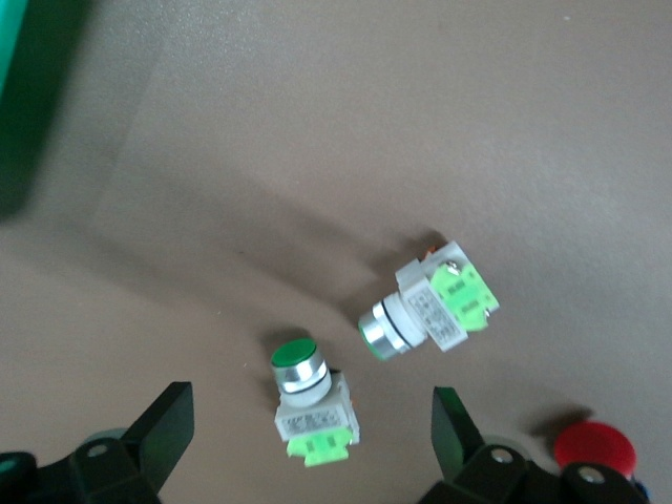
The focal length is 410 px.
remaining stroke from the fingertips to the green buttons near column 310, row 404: 4 centimetres.
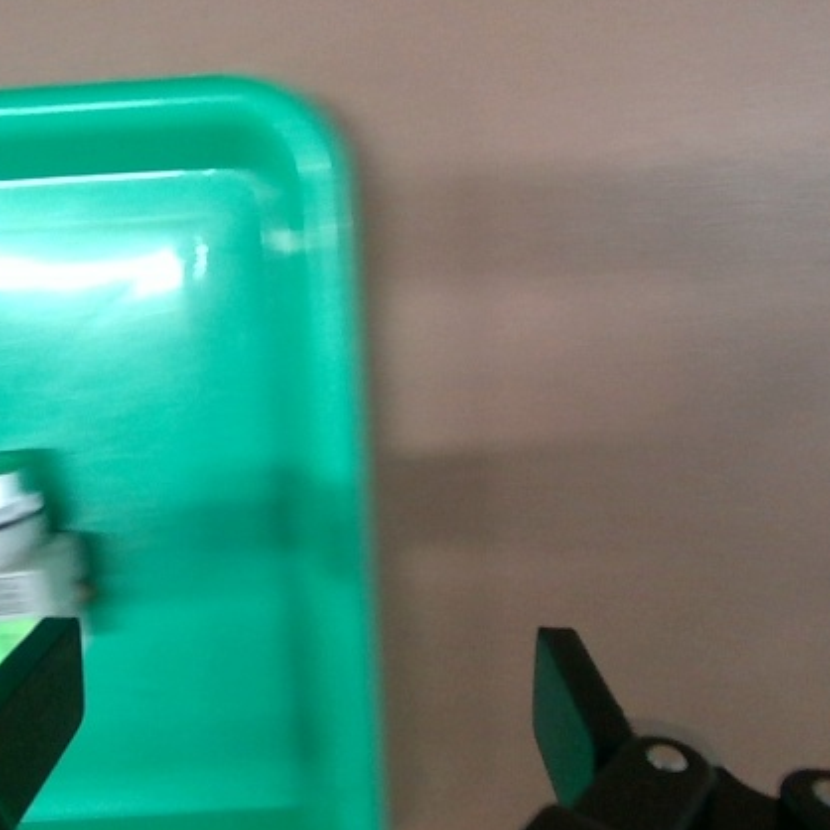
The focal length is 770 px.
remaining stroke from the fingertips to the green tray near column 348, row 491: 5 centimetres.
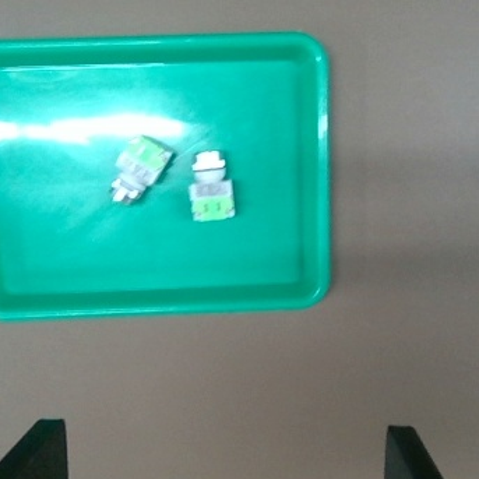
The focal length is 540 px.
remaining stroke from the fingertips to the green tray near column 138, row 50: 33 centimetres.
